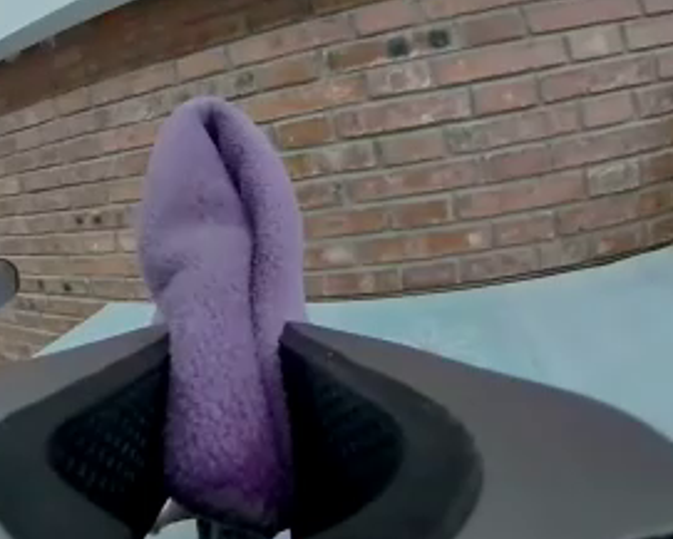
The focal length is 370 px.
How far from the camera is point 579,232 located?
2.150 feet

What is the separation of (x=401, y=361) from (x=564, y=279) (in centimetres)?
66.7

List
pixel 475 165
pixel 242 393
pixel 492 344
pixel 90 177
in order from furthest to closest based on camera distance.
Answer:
pixel 90 177 → pixel 475 165 → pixel 492 344 → pixel 242 393

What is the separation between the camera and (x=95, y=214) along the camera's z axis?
75.3 centimetres

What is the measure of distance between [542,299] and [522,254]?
0.099 metres

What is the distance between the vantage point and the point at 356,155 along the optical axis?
64.6 cm

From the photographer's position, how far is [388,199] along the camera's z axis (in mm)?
671

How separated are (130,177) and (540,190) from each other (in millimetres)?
799

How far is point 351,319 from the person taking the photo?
0.671 meters

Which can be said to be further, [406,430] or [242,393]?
[242,393]

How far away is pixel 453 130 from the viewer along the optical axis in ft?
2.017

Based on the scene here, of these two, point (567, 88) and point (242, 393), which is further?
point (567, 88)

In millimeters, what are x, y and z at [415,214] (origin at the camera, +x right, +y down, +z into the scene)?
(141, -91, 675)

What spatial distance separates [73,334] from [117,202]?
0.302m

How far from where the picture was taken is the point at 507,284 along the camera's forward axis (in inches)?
26.74

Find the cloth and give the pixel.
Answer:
[219,254]

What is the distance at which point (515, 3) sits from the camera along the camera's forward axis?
524 mm

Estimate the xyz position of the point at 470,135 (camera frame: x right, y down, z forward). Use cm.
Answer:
(23.5, -21.2, 61.5)
